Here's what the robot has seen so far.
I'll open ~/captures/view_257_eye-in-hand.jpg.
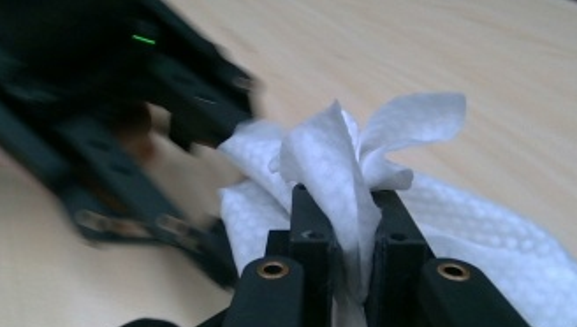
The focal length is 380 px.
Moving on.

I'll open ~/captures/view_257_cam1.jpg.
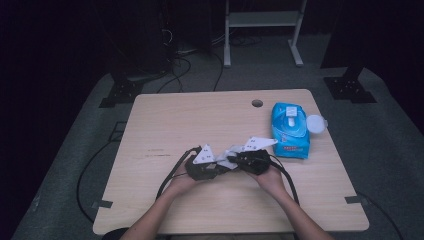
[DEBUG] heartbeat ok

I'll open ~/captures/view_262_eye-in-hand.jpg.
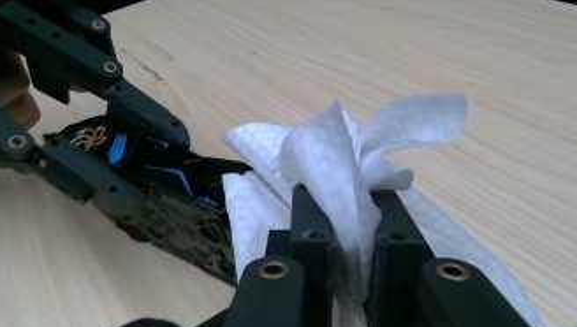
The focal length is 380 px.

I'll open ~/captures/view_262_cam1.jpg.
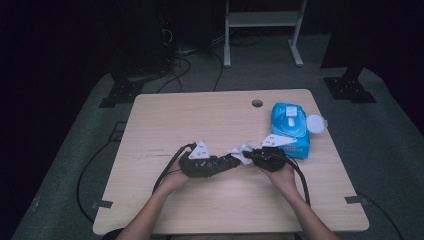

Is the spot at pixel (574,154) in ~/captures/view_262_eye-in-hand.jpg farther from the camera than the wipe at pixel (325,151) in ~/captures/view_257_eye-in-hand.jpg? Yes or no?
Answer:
Yes
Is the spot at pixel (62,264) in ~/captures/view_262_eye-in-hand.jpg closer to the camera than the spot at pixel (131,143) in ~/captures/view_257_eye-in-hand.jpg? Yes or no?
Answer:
No
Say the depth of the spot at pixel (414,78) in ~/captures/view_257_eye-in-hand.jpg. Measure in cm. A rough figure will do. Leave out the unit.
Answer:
29
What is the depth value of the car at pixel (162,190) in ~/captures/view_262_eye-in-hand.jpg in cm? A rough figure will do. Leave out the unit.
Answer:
15
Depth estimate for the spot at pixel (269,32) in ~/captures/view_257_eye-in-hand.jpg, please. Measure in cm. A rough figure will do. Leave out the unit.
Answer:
36
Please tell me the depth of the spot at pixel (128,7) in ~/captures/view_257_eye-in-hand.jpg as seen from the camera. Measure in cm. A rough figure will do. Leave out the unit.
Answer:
14
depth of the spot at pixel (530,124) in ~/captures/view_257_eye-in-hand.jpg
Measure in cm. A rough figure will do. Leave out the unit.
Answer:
25
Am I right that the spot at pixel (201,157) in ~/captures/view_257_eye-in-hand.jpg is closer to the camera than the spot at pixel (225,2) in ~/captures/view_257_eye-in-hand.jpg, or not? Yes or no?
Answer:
Yes
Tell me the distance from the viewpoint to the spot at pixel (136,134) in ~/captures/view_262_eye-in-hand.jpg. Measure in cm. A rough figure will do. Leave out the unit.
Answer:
17
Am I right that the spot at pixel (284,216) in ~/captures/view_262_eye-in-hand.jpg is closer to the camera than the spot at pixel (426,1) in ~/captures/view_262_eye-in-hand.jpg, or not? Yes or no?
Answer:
Yes
